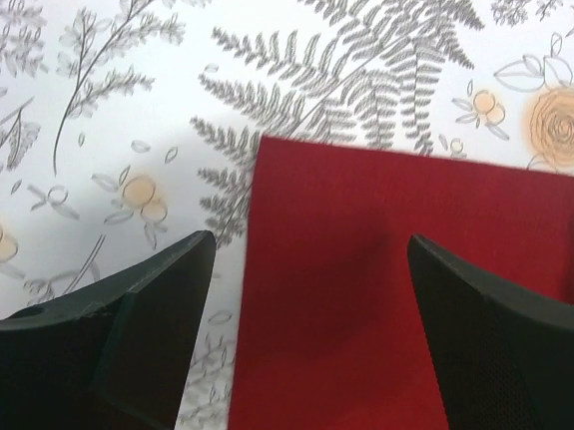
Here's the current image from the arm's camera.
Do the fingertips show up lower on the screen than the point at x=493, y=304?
no
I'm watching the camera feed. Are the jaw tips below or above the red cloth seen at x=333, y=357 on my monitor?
above
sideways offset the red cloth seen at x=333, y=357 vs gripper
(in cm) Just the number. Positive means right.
+1.1
